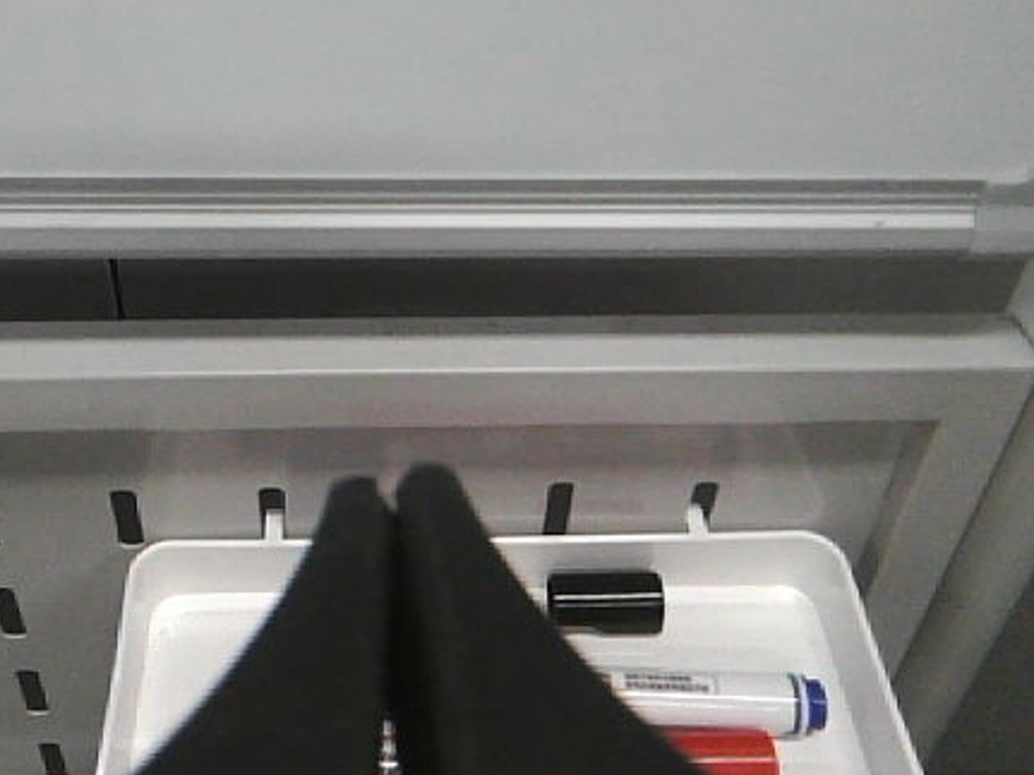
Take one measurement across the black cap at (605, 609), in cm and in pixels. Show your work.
Physical size ~ 1.6 cm
Edges: (605, 572), (605, 632)
Apparent size = 632 - 572 = 60 px
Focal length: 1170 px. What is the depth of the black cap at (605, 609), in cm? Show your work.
Distance from the camera = focal length * physical size / apparent size = 1170 * 1.6 / 60 = 31.2 cm
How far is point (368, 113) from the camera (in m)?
0.256
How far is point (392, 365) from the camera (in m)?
0.283
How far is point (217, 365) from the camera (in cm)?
28.4
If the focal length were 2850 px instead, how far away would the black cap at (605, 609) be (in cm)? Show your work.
Distance from the camera = focal length * physical size / apparent size = 2850 * 1.6 / 60 = 76.0 cm
